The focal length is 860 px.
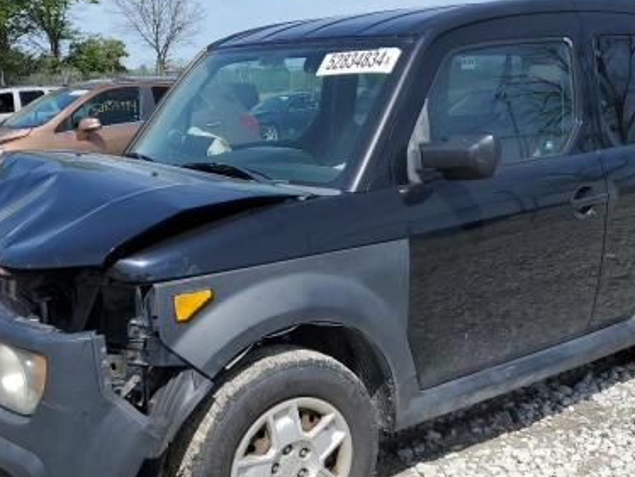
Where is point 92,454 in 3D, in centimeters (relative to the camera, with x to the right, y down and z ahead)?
(-70, 67, 262)

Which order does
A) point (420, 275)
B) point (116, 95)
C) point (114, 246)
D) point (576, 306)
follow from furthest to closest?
point (116, 95)
point (576, 306)
point (420, 275)
point (114, 246)

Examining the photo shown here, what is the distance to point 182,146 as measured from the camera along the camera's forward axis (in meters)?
3.98

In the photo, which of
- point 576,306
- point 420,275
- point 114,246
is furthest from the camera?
point 576,306

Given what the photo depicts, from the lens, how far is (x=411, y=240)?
3302mm

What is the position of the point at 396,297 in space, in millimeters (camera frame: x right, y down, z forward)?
(302, 228, 3282)

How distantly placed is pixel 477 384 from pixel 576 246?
832mm

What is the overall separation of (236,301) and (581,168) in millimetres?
1907

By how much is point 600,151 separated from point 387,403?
5.39ft

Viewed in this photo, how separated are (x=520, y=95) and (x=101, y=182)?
1.87 m

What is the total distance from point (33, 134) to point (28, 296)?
355 inches

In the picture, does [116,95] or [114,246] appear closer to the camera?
[114,246]

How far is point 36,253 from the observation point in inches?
109

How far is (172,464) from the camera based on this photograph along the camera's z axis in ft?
9.38

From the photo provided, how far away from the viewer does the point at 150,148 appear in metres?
4.12

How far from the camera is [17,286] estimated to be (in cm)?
307

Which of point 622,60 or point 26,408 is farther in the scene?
point 622,60

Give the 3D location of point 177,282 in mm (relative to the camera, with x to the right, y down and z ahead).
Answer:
(-443, 140, 2711)

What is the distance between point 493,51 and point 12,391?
239cm

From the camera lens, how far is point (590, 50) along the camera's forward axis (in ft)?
13.6

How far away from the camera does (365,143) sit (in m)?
3.32

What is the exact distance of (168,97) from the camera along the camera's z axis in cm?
448

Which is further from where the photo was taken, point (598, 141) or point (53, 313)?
point (598, 141)
